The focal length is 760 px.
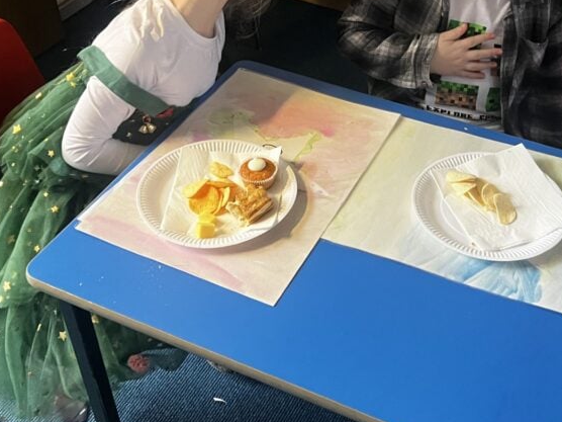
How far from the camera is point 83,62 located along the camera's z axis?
125cm

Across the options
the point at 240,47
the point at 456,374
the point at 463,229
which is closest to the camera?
the point at 456,374

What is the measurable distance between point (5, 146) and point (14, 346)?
336 millimetres

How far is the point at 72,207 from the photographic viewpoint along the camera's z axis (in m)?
1.35

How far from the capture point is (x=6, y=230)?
4.34 feet

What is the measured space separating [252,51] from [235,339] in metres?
1.84

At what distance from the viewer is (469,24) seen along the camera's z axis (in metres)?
1.45

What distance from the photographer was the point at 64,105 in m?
1.32

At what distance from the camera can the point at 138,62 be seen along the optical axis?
1.19 m

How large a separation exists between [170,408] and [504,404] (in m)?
0.97

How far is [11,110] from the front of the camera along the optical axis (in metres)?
1.43

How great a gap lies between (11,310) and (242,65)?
577mm

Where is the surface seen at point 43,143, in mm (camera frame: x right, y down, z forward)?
(-385, -113, 1285)

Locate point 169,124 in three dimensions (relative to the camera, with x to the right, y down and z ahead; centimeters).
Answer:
(-18, -15, 129)

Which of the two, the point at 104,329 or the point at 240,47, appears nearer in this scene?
the point at 104,329

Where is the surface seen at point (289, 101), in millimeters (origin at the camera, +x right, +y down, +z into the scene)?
(16, -191, 1317)

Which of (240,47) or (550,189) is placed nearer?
(550,189)

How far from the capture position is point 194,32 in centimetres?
123

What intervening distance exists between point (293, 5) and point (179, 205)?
6.30 feet

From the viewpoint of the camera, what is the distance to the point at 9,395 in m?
1.40

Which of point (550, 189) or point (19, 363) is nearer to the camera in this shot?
point (550, 189)

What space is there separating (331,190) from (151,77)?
0.34 m

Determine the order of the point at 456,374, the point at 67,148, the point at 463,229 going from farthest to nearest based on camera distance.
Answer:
the point at 67,148, the point at 463,229, the point at 456,374
